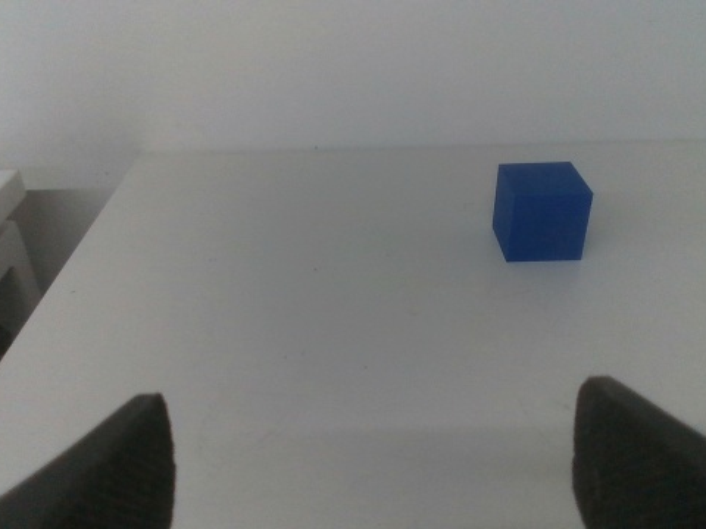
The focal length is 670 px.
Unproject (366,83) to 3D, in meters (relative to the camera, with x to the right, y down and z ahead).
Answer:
(0.013, -0.164, 0.602)

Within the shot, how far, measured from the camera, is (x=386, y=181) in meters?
0.583

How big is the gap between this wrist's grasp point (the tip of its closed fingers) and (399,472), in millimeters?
203

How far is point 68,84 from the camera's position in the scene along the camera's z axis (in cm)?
60.4

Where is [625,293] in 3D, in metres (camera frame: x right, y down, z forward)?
(0.174, 0.018, 0.425)

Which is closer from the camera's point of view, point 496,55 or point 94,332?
point 94,332

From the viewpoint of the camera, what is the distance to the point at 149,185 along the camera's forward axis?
600mm

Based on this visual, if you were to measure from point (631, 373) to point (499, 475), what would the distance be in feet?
0.348

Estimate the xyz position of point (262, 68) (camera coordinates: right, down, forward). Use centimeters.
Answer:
(-8.0, -17.5, 59.5)

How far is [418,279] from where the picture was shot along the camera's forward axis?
0.446 meters

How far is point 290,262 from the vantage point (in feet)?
1.548

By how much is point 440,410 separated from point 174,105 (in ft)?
1.338

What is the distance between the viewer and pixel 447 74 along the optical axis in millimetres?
598

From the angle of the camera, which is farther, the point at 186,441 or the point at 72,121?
the point at 72,121

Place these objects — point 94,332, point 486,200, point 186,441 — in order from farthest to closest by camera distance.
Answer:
1. point 486,200
2. point 94,332
3. point 186,441

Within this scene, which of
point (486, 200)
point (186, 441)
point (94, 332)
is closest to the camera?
point (186, 441)

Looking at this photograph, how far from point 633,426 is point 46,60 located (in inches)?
24.41

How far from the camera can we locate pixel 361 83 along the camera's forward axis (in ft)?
1.976

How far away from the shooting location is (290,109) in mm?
616

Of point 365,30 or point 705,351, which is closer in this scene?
point 705,351

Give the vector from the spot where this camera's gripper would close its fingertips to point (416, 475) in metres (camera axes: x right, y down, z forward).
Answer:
(0.025, 0.066, 0.189)

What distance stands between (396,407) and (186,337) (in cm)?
13.9

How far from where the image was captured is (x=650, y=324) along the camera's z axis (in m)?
0.396

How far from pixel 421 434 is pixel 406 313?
101mm

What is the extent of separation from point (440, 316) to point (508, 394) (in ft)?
0.247

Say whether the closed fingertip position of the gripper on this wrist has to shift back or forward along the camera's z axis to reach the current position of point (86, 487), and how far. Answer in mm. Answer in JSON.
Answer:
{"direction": "back", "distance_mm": 32}

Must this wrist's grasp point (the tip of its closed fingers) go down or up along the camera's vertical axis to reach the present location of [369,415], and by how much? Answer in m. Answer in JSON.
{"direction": "down", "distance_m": 0.047}
